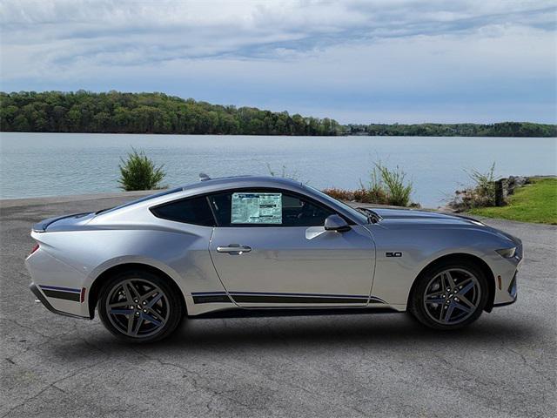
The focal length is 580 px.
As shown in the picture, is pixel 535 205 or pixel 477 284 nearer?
pixel 477 284

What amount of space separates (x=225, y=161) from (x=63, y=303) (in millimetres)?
36767

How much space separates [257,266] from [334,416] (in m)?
1.63

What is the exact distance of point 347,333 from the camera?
5.55 metres

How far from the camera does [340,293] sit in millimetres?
5207

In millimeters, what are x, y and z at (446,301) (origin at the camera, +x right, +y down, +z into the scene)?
(1553, 855, 5379)

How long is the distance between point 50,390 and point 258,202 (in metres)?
2.27

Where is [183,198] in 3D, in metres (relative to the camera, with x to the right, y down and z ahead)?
(-0.86, -0.10, 5.29)

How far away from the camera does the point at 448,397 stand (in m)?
4.10

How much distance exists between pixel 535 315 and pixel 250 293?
3.14m

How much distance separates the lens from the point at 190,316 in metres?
5.16

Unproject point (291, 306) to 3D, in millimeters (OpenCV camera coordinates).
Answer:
(120, 873, 5199)

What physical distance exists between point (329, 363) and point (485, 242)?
187 centimetres

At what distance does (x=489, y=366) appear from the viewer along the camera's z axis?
4707 millimetres

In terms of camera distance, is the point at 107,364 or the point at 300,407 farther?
the point at 107,364

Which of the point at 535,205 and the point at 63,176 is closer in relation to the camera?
the point at 535,205

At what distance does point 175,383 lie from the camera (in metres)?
4.35

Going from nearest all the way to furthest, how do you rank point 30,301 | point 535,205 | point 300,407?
point 300,407, point 30,301, point 535,205

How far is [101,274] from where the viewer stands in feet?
16.6

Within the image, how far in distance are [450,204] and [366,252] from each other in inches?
620

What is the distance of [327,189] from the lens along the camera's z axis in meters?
20.5

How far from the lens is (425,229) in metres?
5.35

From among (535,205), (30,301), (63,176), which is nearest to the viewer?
(30,301)
